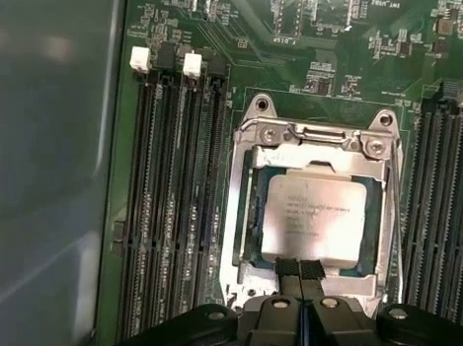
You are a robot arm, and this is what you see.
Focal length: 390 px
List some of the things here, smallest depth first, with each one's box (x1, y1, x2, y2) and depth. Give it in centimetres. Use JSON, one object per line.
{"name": "black RAM slot", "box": [193, 79, 226, 307], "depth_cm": 17.4}
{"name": "black RAM slot", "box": [118, 81, 156, 339], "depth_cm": 17.4}

